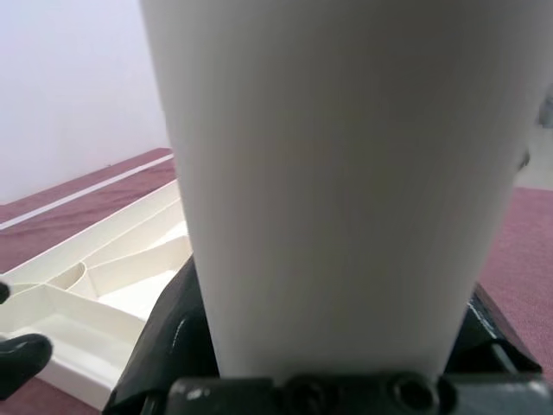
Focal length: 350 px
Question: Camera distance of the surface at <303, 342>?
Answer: 62 millimetres

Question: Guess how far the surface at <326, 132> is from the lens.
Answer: 44 millimetres

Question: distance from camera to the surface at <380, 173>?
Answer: 46 millimetres

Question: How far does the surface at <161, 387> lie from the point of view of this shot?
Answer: 61 millimetres

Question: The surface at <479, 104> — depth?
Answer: 43 millimetres

